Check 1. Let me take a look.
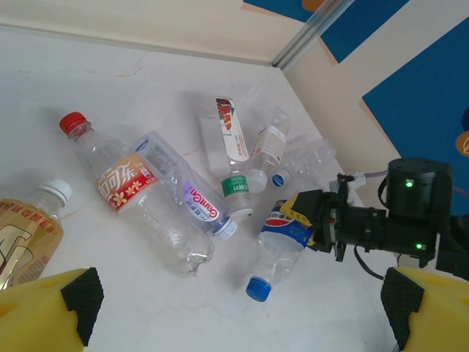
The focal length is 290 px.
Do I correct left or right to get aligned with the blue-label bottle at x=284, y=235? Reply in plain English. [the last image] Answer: Hmm, right.
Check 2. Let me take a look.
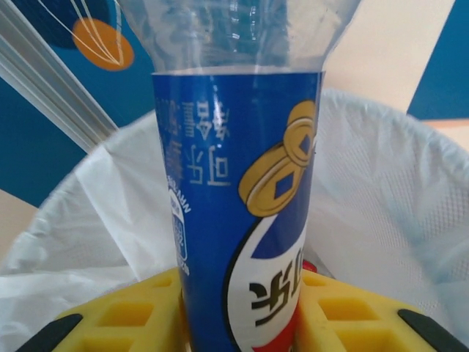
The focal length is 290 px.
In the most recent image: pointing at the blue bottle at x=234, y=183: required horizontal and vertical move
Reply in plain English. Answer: Jog 0.1 cm left and 5.0 cm up.
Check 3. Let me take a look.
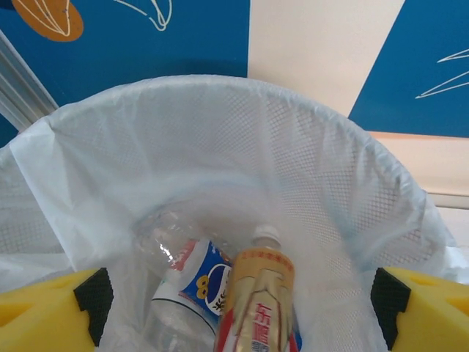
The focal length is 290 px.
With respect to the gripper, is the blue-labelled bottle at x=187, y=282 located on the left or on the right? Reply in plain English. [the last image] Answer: The blue-labelled bottle at x=187, y=282? left.
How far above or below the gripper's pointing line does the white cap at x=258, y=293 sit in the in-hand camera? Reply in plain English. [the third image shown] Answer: You need 11.8 cm down.
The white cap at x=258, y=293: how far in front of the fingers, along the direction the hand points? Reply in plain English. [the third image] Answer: Around 10.2 cm forward.
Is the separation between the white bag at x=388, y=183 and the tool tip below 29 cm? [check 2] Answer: yep
